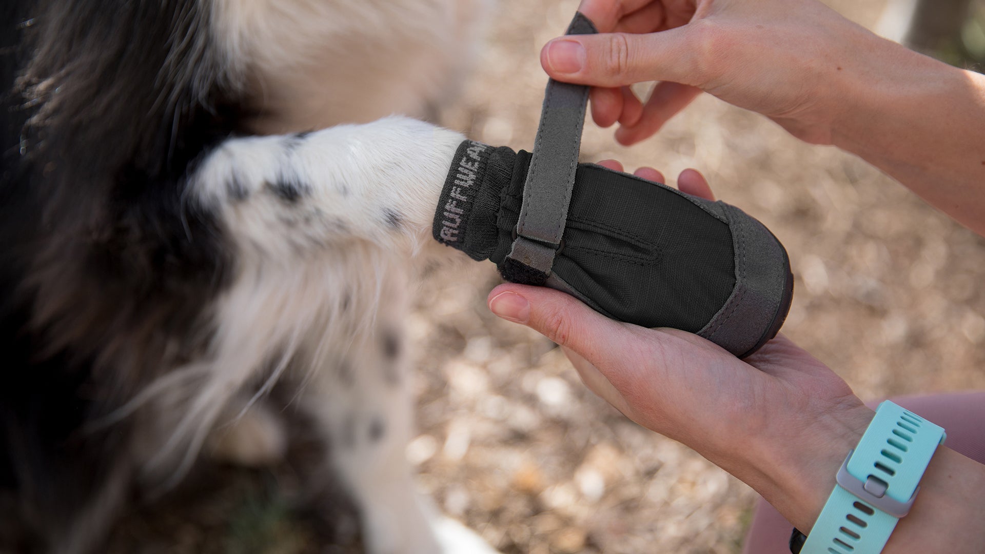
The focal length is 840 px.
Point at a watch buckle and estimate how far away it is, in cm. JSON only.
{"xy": [873, 491], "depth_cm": 30.9}
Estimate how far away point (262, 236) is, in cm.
37.1
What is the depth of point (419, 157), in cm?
34.9
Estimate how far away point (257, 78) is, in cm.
39.8
